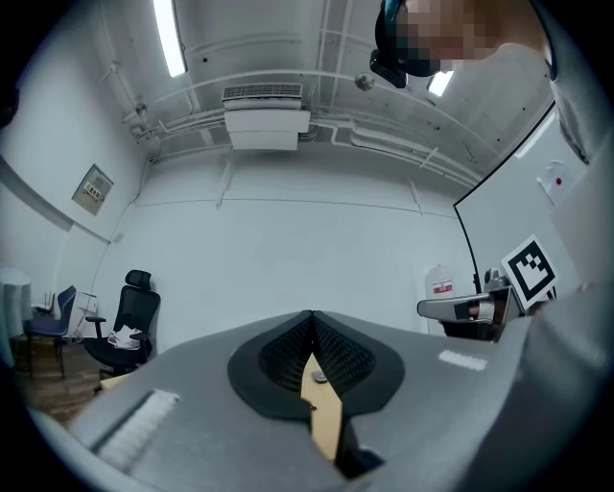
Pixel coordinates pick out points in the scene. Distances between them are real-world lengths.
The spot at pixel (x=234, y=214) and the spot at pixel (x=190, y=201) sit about 2.2 feet from each other.
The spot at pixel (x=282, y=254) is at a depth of 4.2 feet.
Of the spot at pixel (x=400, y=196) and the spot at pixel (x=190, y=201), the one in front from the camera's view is the spot at pixel (x=190, y=201).
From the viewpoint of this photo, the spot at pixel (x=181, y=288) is 3.5 feet away.
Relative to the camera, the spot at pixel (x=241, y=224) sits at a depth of 4.4 feet.
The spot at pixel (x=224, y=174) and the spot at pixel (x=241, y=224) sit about 2.4 feet from each other.
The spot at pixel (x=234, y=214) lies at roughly 4.5 feet from the camera.
